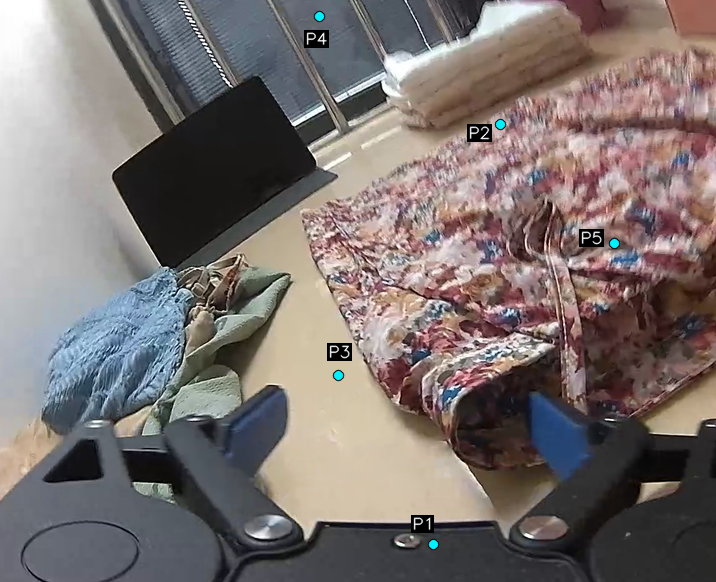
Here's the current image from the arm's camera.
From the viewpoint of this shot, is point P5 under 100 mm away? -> no
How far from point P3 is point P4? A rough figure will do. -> About 746 mm apart.
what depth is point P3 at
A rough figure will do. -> It's about 256 mm away.
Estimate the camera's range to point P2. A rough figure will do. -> Its depth is about 444 mm.
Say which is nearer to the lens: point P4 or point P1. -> Pretty sure it's point P1.
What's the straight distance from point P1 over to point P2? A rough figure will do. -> roughly 459 mm
